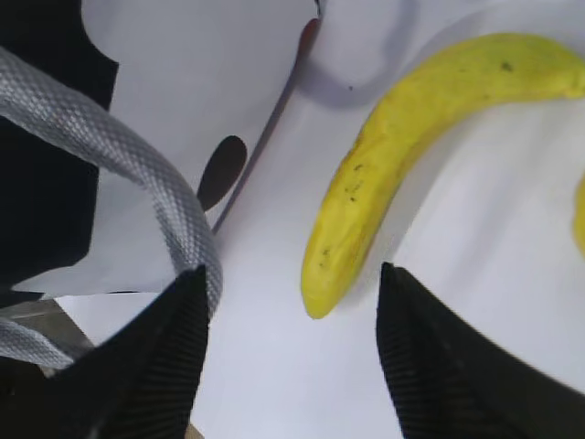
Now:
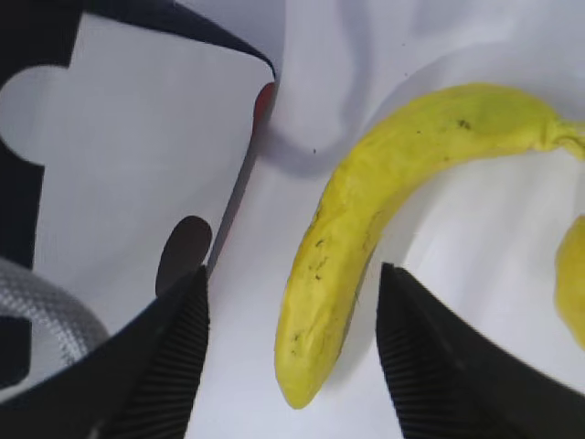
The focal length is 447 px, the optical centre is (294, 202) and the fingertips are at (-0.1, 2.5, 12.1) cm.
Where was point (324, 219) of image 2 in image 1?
[364, 146]
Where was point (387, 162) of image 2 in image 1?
[430, 97]
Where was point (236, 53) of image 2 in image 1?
out of view
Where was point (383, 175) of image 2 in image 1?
[425, 108]
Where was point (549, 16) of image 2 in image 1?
out of view
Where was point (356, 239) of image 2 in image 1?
[393, 166]
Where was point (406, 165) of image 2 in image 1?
[448, 101]
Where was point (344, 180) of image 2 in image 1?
[387, 111]
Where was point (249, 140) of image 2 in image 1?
[292, 70]
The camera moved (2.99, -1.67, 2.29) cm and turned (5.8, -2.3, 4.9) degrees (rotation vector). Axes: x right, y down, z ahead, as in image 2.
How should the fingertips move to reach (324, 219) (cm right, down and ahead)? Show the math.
Same point in image 1: (364, 146)
Lens distortion: small
Corrected for the turn = (364, 146) rotated by (-5.8, 2.3, -4.9) degrees = (379, 185)
Shift in x = 379 - 324 = 55 px
Pixels from centre = 379 - 294 = 85 px
Depth = (focal length * move right - pixels from centre * move ahead) / shift = (447 * 2.99 - 85 * 2.29) / 55 = (1336.53 - 194.65) / 55 = 1141.88 / 55 = 20.8 cm
Right of the camera = (x - centre x) * depth / focal length = (324 - 294) * 20.8 / 447 = 1.4 cm
Down from the camera = (y - centre y) * depth / focal length = (219 - 202) * 20.8 / 447 = 0.8 cm
From the fingertips = (right, down, depth) - fingertips = (1.4, 0.8, 20.8) - (-0.1, 2.5, 12.1) = (1.5, -1.7, 8.7) cm
Between the fingers? no
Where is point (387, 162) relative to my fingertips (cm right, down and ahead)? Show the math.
Same point in image 1: (430, 97)
Lens distortion: small
Corrected for the turn = (430, 97) rotated by (-5.8, 2.3, -4.9) degrees = (439, 131)
Shift in x = 439 - 387 = 52 px
Pixels from centre = 439 - 294 = 145 px
Depth = (focal length * move right - pixels from centre * move ahead) / shift = (447 * 2.99 - 145 * 2.29) / 52 = (1336.53 - 332.05) / 52 = 1004.48 / 52 = 19.3 cm
Right of the camera = (x - centre x) * depth / focal length = (387 - 294) * 19.3 / 447 = 4.0 cm
Down from the camera = (y - centre y) * depth / focal length = (162 - 202) * 19.3 / 447 = -1.7 cm
From the fingertips = (right, down, depth) - fingertips = (4.0, -1.7, 19.3) - (-0.1, 2.5, 12.1) = (4.1, -4.2, 7.2) cm
Between the fingers? no
